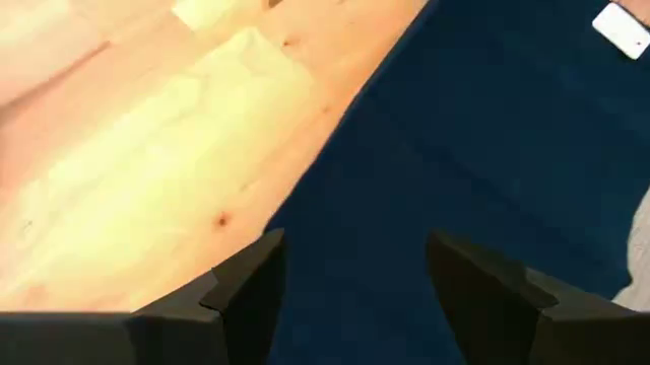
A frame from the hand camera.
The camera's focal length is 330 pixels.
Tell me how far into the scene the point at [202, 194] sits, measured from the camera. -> Roughly 204 millimeters.
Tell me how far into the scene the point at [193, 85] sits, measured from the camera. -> Roughly 220 millimeters.
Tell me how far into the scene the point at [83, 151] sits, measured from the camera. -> Roughly 197 millimeters.
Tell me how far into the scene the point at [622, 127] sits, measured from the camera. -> Roughly 276 millimeters.
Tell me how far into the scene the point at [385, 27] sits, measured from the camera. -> Roughly 259 millimeters.
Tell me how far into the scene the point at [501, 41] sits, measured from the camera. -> Roughly 277 millimeters.
